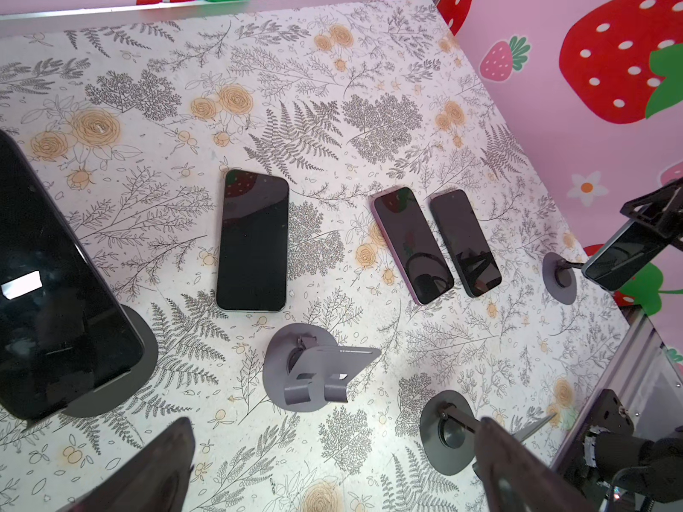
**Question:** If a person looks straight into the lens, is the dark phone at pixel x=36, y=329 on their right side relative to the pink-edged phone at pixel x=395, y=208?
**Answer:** Yes.

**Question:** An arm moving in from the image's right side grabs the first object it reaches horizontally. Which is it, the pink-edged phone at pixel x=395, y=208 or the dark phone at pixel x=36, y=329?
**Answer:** The pink-edged phone.

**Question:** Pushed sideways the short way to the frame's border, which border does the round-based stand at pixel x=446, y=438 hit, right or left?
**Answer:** Right.

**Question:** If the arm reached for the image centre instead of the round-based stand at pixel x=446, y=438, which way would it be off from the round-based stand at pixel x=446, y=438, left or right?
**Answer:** Left.

